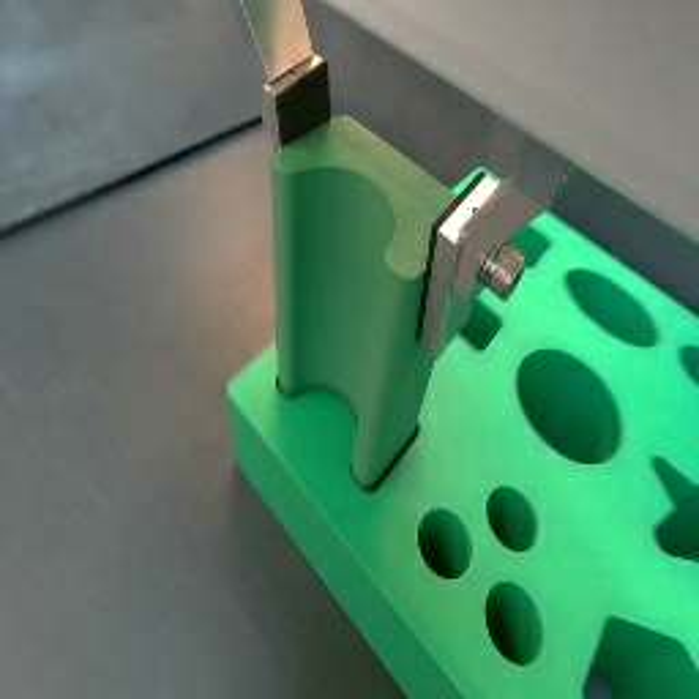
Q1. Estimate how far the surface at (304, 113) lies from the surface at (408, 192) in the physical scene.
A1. 1.6 inches

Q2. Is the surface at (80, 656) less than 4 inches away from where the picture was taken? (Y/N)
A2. N

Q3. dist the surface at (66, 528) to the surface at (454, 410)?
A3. 7.6 inches

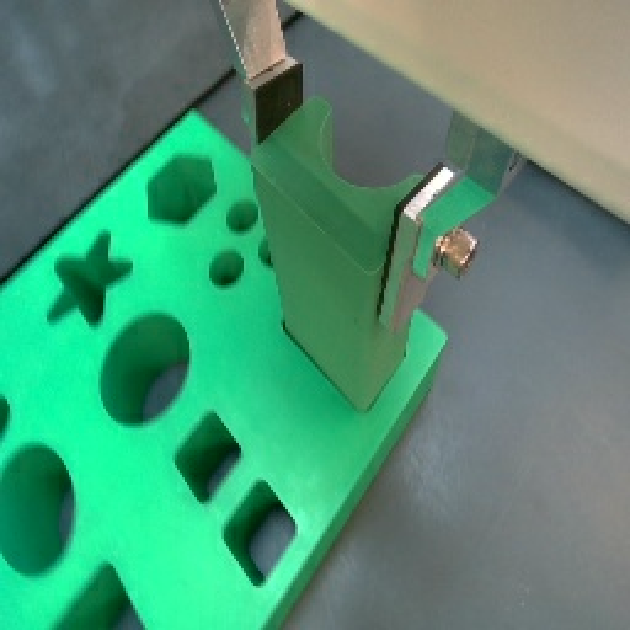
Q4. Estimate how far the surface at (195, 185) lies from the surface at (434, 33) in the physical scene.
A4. 10.2 inches

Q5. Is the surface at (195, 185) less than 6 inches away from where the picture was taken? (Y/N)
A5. N

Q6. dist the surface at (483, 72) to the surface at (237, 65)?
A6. 3.6 inches

